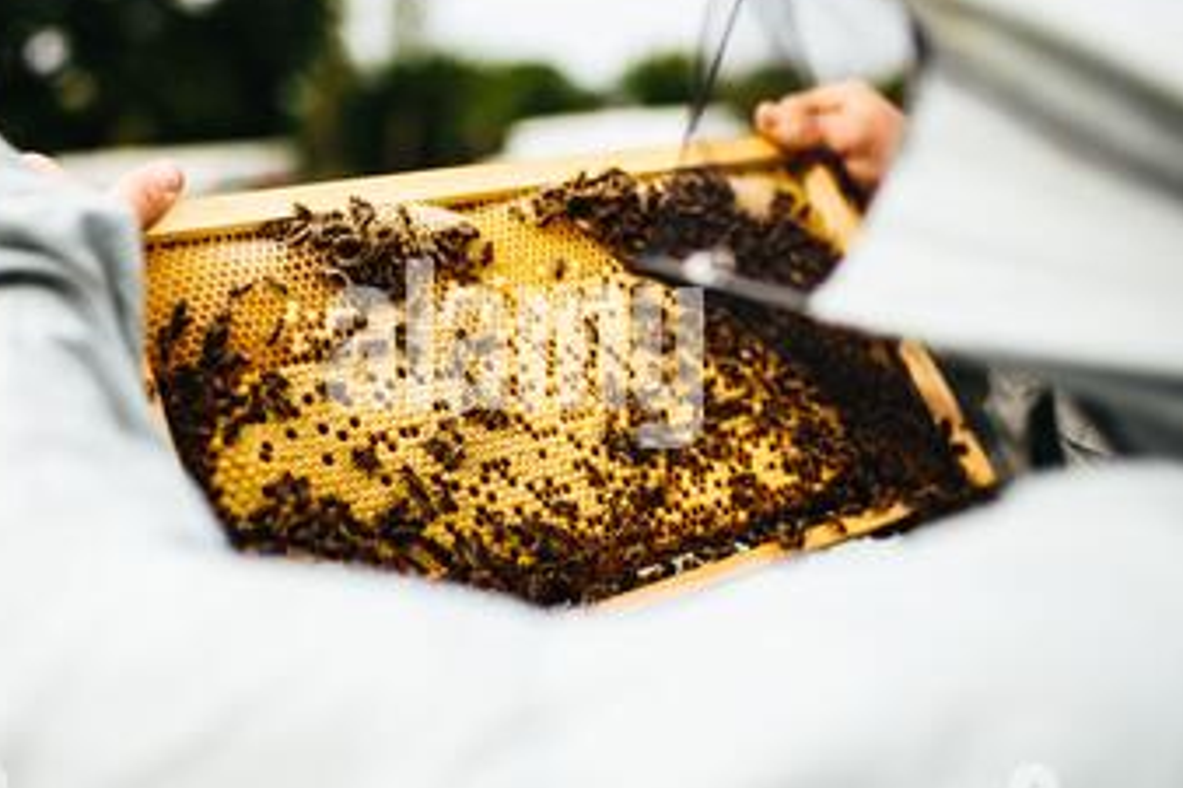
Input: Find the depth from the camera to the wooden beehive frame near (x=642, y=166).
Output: It's about 28.1 inches away.
